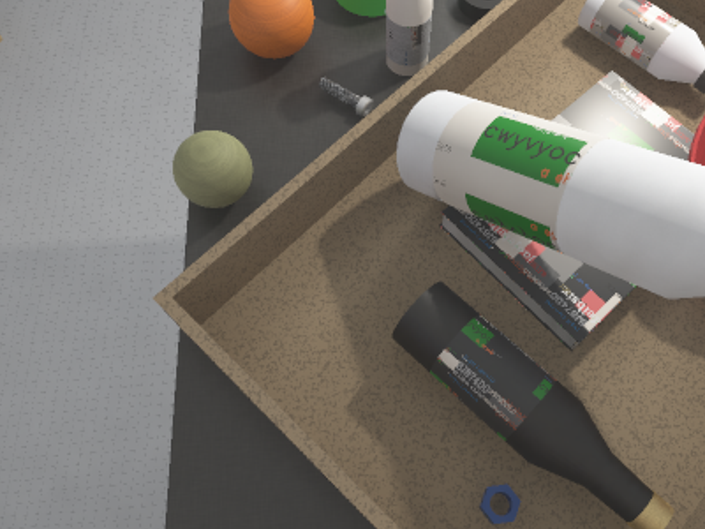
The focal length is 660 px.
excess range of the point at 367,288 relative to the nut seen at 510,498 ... 84 mm
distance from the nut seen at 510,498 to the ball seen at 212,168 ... 347 mm
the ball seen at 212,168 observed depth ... 546 mm
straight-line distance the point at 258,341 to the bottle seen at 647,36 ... 457 mm
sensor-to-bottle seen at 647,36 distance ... 600 mm
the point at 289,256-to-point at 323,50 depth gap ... 93 mm
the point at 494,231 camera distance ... 548 mm
